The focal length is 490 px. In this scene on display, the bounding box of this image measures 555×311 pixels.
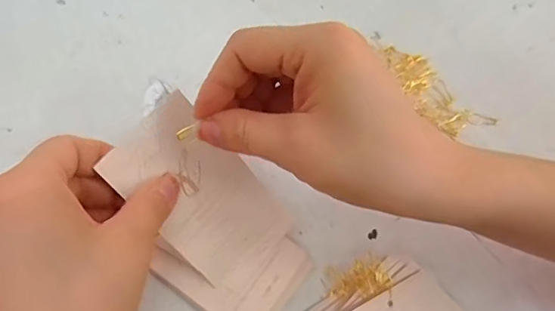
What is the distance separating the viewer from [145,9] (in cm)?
37.7

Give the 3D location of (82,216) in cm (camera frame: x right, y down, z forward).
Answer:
(-8.1, 2.5, 20.6)

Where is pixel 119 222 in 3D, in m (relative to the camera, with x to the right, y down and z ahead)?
(-0.070, 0.029, 0.218)

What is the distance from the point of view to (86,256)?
0.197 meters

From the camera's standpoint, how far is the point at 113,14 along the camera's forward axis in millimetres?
376

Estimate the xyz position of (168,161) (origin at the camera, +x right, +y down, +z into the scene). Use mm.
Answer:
(-58, 3, 262)

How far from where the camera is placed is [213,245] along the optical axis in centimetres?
27.6

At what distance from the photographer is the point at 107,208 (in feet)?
0.832

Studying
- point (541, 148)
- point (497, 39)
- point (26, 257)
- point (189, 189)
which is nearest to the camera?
point (26, 257)

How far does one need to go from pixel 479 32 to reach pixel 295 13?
0.144 m

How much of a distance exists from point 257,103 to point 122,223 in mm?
87

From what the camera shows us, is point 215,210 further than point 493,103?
No

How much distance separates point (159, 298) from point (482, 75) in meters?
0.272

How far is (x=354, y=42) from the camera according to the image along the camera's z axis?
0.196 metres

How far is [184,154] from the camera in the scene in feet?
0.877

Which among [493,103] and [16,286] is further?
[493,103]

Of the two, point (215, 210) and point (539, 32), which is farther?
point (539, 32)

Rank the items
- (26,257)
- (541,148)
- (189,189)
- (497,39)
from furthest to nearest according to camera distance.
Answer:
1. (497,39)
2. (541,148)
3. (189,189)
4. (26,257)

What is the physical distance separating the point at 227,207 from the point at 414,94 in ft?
0.529

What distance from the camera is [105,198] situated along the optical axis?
25.1 centimetres

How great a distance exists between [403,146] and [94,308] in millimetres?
136

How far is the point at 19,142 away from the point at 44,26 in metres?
0.097

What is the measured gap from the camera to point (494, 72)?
366 mm
